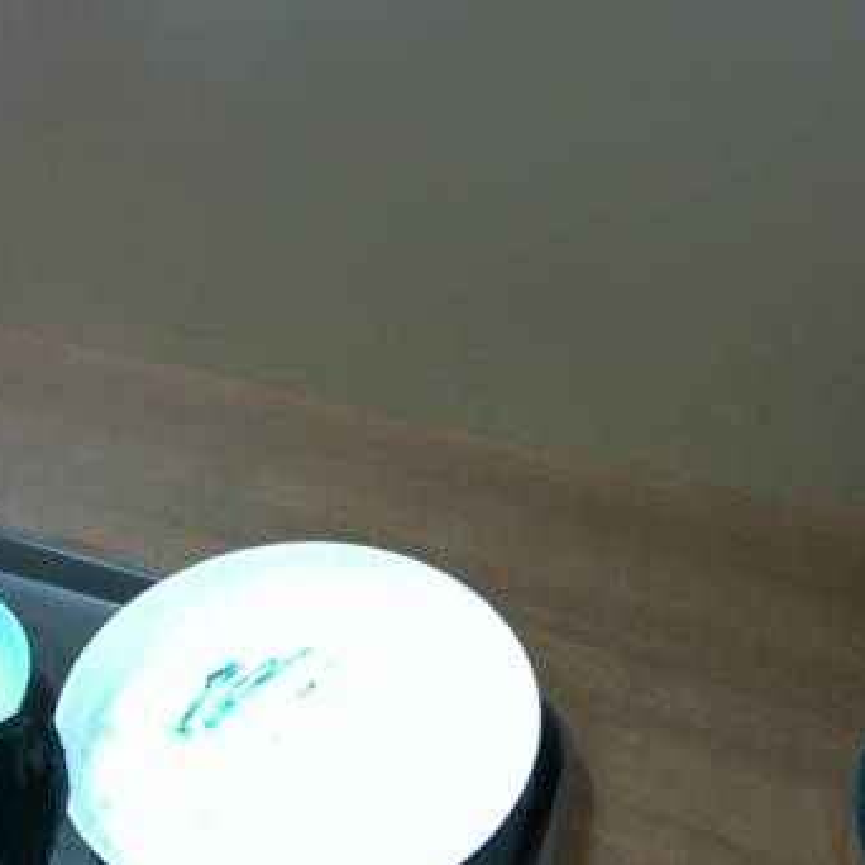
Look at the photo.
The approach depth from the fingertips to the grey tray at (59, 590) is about 0.267 m.
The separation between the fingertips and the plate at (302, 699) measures 0.261 m.
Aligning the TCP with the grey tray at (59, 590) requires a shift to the left.
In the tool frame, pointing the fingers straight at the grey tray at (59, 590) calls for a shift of 0.201 m left and 0.160 m down.
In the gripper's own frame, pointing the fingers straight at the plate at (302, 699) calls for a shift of 0.067 m left and 0.162 m down.
